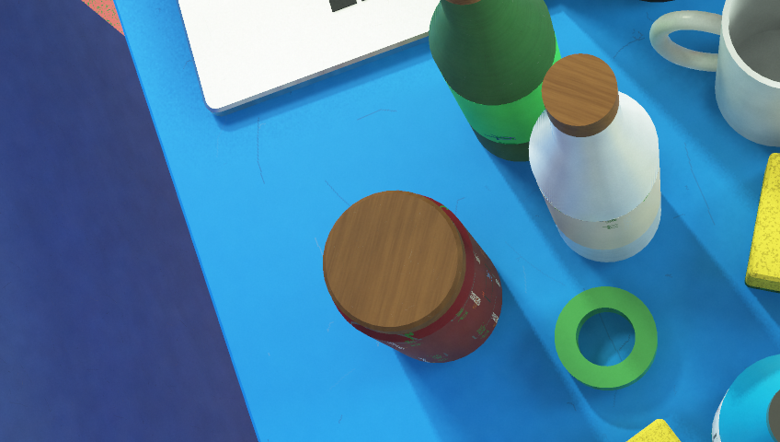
Seen from the camera, the jar at (412, 276) lies at a depth of 61.1cm.
Of the mug at (733, 78) and the bottle at (596, 161), nearest the camera position is the bottle.
Point (347, 229) sits 62.2cm from the camera.
